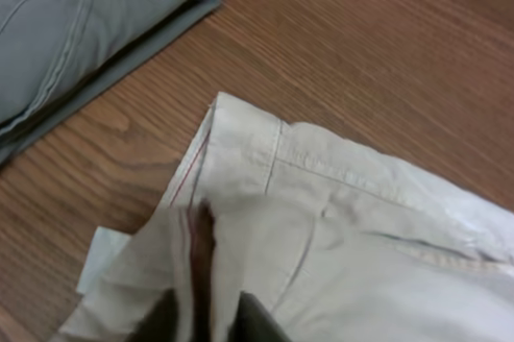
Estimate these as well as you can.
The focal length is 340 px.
lateral delta fingertips to the small white tag near (102, 260)
(Unit: centimetres) Use a full sentence.
Answer: The left/right gap between the gripper fingers and the small white tag near (102, 260) measures 6 centimetres to the left.
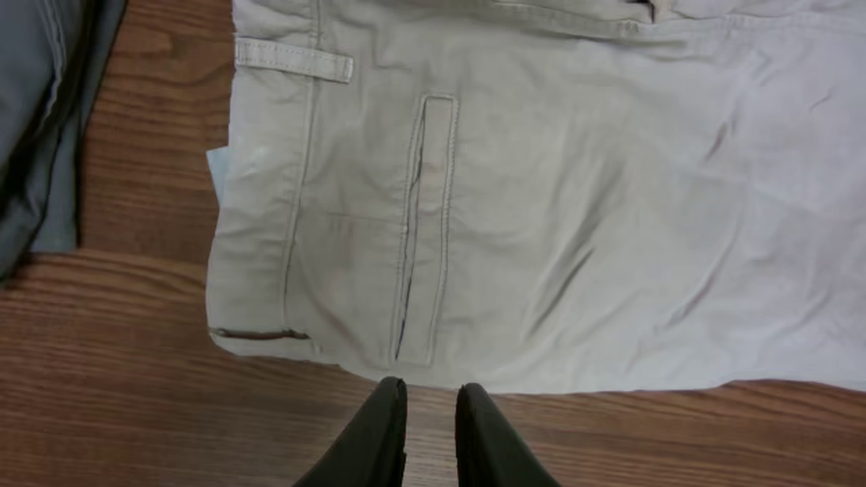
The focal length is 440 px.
lateral delta fingertips to the waistband near (34, 123)
(Unit: centimetres) Use a full sentence.
Answer: The left/right gap between the gripper fingers and the waistband near (34, 123) measures 18 centimetres to the left.
